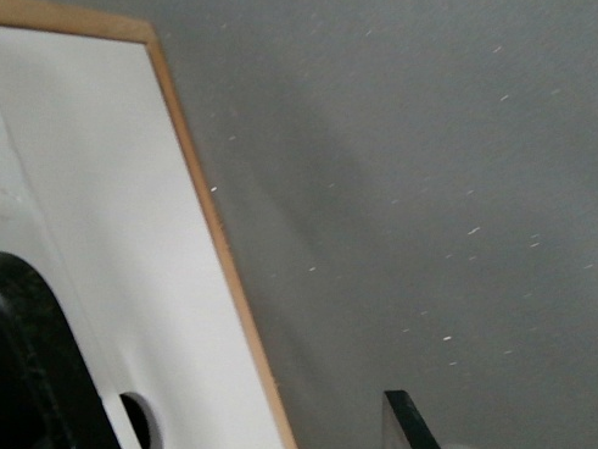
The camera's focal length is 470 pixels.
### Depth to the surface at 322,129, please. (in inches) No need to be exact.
9 in.

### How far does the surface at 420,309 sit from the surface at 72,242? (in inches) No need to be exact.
7 in.

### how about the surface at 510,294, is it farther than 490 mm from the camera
No.

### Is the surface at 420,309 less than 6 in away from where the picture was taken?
No.

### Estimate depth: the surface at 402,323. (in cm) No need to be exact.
25 cm.

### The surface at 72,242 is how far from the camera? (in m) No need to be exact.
0.17 m.

